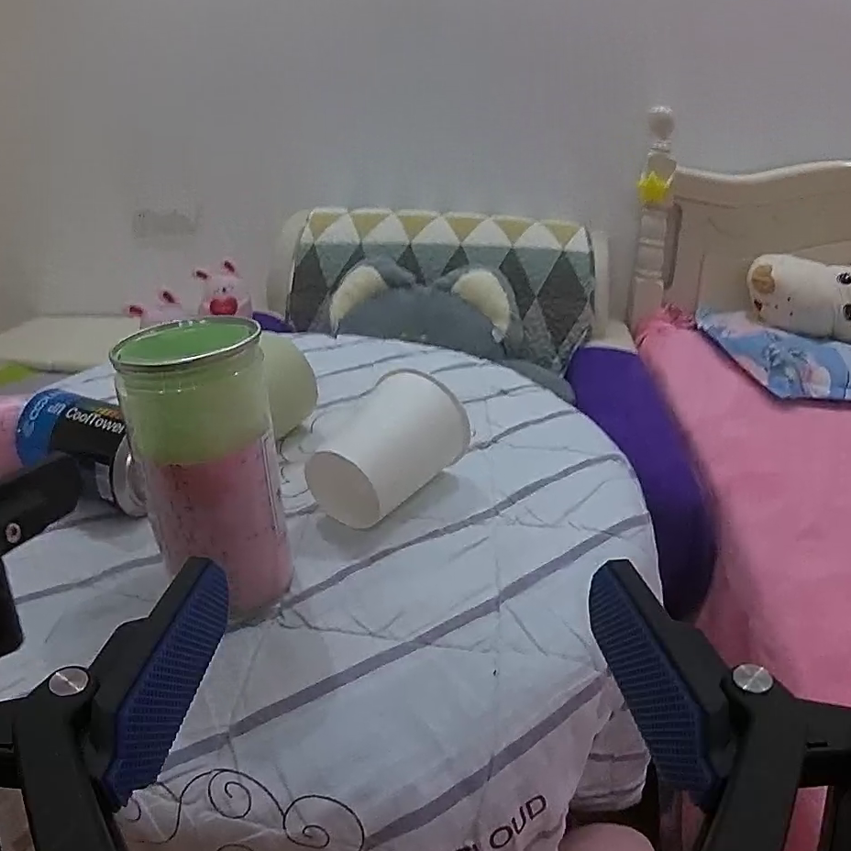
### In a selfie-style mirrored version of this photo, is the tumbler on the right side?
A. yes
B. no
A. yes

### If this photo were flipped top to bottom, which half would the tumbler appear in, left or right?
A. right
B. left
B. left

